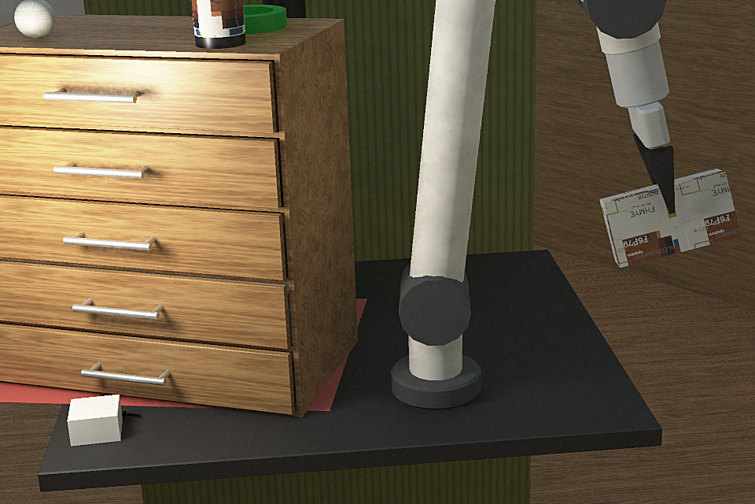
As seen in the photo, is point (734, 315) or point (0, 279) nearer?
point (0, 279)

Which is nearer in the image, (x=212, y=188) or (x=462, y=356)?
(x=212, y=188)

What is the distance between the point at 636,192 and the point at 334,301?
0.482 m

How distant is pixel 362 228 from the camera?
2.472m

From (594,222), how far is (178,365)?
3123 millimetres

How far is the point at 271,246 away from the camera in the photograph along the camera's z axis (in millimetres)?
1620

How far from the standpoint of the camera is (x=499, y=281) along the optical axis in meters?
2.177

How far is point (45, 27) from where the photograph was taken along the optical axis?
1683 mm

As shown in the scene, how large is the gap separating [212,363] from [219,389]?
0.136 ft

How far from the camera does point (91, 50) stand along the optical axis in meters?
1.608

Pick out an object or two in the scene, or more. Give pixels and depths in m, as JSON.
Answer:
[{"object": "ball", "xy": [34, 18], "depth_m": 1.670}]

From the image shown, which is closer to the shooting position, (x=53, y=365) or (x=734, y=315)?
(x=53, y=365)

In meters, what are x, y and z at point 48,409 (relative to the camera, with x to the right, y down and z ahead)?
(-1.016, 0.487, 3.671)

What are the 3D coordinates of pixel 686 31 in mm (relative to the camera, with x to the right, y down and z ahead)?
(1064, -761, 4101)

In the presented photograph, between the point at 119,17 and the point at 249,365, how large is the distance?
1.940 feet

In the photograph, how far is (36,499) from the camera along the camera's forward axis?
319.0 centimetres

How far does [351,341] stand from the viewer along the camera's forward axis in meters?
1.918

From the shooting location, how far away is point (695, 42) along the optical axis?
160.87 inches
